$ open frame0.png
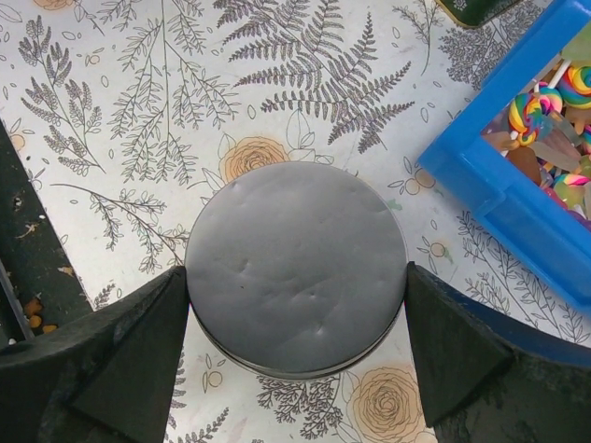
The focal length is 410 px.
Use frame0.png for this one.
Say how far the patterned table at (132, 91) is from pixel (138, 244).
approximately 3.7 inches
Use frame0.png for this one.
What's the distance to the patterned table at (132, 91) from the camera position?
approximately 9.5 inches
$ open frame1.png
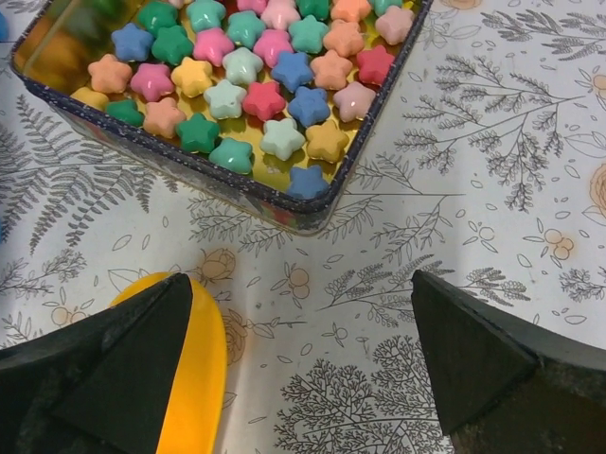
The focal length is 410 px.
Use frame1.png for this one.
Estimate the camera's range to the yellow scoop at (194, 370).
approximately 6.7 inches
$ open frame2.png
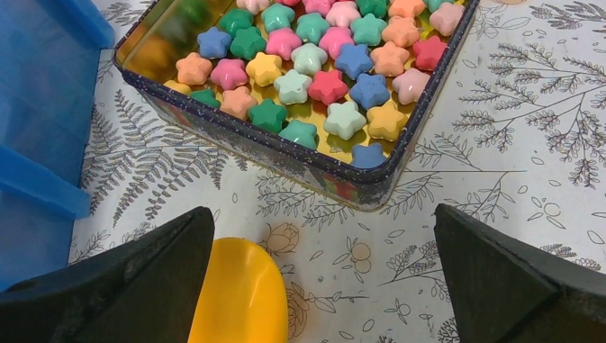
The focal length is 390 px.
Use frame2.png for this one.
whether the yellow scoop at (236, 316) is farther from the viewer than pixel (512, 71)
no
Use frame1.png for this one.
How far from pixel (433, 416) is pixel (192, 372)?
approximately 4.7 inches
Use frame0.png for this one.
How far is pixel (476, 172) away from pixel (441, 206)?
approximately 2.1 inches
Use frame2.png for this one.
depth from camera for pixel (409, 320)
approximately 7.6 inches
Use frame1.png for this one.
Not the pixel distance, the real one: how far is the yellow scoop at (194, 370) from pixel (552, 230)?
approximately 7.9 inches
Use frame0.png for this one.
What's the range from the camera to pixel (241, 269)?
approximately 5.8 inches
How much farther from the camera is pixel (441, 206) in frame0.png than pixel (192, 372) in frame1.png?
2.6 inches
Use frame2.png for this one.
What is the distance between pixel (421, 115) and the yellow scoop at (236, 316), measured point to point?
approximately 5.0 inches
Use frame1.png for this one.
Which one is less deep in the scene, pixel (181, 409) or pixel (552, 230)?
pixel (181, 409)
